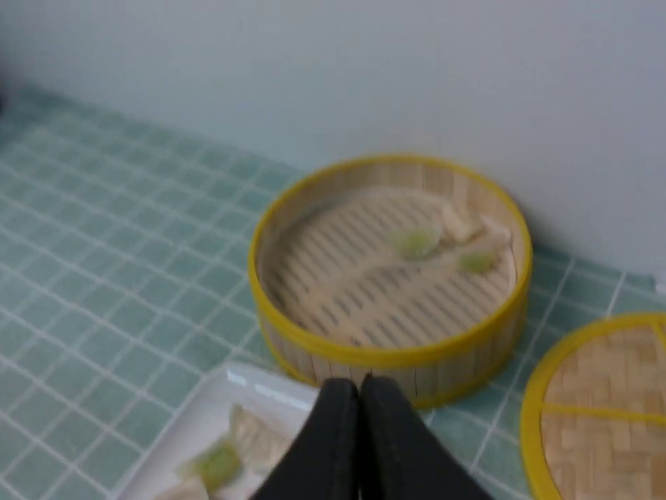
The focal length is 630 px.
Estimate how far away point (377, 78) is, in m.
0.612
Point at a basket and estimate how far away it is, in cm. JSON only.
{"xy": [390, 353], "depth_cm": 48.2}
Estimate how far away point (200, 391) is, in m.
0.513
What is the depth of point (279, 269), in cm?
57.9
